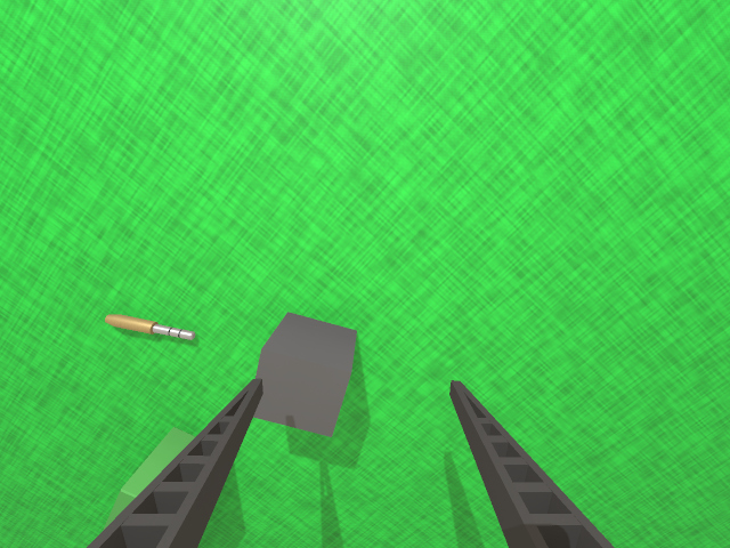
**Question:** What is the current distance between the fingertips and the plug, in cm?
**Answer:** 17.7 cm.

**Question:** hey which is nearer the gripper tips, the block at (305, 373) or point (110, 468)?
**Answer:** The block at (305, 373).

**Question:** From where the fingers are now, what move reaches point (119, 195)? Give all three directions. (in cm)
**Answer:** Left by 16.4 cm, up by 8.7 cm, forward by 9.3 cm.

**Question:** how far forward must the claw go to be level with point (228, 381)
(in cm)
**Answer:** 8.8 cm.

**Question:** Which side of the fingers is point (228, 381) on, and how far over, in cm?
**Answer:** Left by 10.5 cm.

